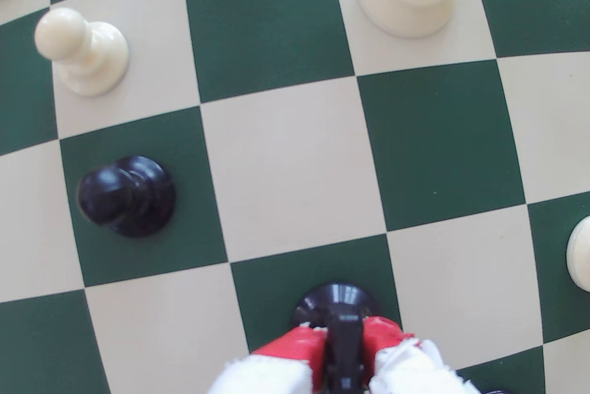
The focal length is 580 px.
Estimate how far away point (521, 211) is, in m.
0.134
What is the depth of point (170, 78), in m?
0.129
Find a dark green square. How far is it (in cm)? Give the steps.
Pixel: (439, 126)
Endpoints: (427, 67), (457, 216)
Span in the image = √((457 − 427)² + (216 − 67)²) = 152 px
Actual span ≈ 3.7 cm
Distance = focal length × actual span ÷ span in the image = 580 × 3.7 ÷ 152 = 14.1 cm
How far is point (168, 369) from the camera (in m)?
0.131
